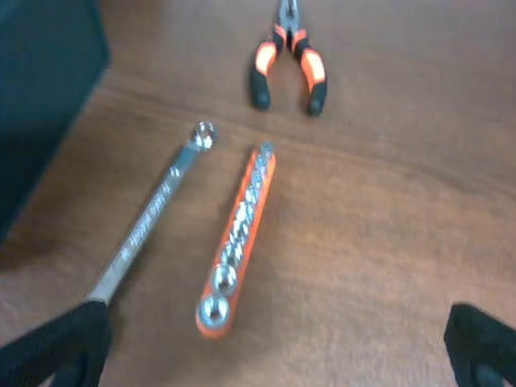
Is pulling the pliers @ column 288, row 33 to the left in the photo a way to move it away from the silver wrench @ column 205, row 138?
No.

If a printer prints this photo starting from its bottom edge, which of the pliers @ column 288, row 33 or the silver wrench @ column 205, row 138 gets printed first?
The silver wrench.

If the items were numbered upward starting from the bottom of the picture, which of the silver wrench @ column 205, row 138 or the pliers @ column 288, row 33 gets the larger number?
The pliers.

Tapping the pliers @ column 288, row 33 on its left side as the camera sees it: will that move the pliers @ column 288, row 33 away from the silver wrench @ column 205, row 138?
Yes.

